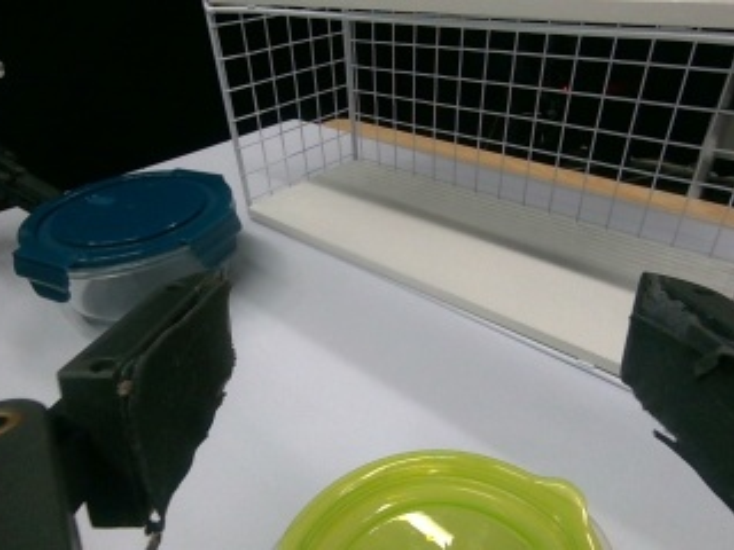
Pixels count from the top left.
the green lid seen at (443, 505) or the blue container seen at (127, 225) nearer to camera
green lid
Between pixel (590, 509) and pixel (219, 189), what's closest to the camera?
pixel (590, 509)
For this photo, is pixel (544, 198) or pixel (345, 404) closer to the camera?
pixel (345, 404)
Taking depth into account, what's the distance between the blue container seen at (127, 225) and the green lid seen at (443, 505)? (in metres) Just the number.
0.288
